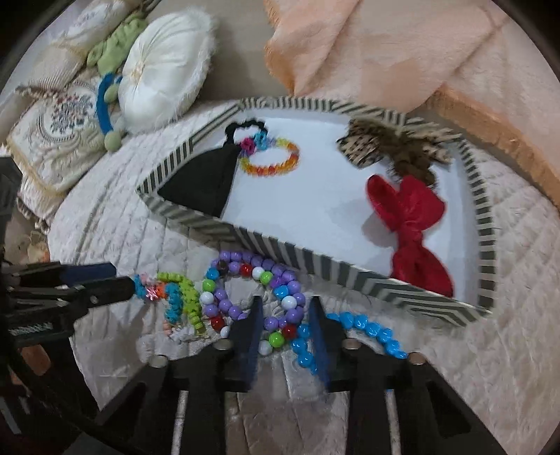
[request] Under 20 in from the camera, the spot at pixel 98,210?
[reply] yes
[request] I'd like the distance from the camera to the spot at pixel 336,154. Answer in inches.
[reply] Approximately 8.9 in.
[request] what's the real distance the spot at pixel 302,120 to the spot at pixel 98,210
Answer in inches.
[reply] 14.6 in or so.
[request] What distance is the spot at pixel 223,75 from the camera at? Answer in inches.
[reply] Depth: 16.3 in.
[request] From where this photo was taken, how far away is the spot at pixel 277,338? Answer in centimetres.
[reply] The spot at pixel 277,338 sits about 12.4 cm away.
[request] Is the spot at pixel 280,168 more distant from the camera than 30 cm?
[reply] no
